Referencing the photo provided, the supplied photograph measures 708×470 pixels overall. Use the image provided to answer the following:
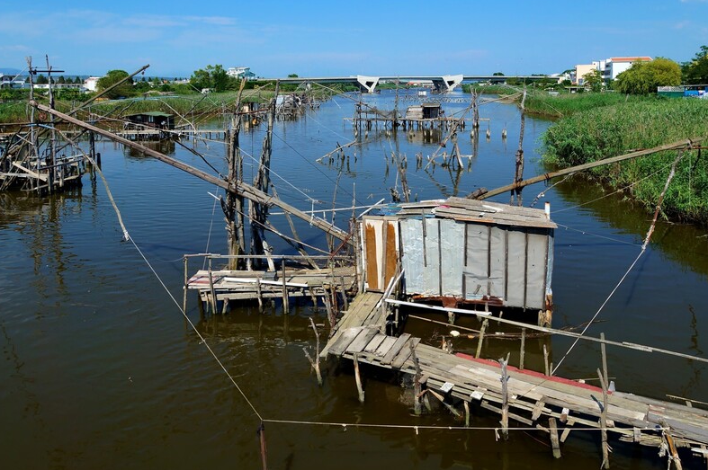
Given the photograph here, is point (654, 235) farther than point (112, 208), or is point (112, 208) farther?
point (112, 208)

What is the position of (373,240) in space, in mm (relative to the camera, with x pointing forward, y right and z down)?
(16422, 553, 153)

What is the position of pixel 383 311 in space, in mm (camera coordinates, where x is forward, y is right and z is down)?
(14628, 740, 1908)

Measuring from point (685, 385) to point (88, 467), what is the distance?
13.2m

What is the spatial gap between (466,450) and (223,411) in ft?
17.6

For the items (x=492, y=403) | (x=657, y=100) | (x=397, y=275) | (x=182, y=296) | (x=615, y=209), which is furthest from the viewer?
(x=657, y=100)

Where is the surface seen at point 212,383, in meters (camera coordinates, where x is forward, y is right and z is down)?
(14.17, -3.42, 3.59)

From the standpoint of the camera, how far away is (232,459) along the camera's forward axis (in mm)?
11444

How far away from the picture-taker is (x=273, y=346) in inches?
632

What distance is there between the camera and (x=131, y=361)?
49.3ft

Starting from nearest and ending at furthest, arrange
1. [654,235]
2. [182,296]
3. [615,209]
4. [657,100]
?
[182,296] < [654,235] < [615,209] < [657,100]

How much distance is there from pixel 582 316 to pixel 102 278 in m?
15.9

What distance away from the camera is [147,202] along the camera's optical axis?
3224cm

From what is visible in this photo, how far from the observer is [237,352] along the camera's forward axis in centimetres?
1571

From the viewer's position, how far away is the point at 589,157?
1359 inches

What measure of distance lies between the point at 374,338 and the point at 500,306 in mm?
4489

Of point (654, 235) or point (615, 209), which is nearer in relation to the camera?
point (654, 235)

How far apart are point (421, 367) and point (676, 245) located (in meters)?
16.2

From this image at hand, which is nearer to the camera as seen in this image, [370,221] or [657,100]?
[370,221]

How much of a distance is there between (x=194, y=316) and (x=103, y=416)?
513cm

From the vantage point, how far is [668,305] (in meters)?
18.1

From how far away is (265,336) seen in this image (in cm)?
1663

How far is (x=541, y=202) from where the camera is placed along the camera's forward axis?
31.7 meters
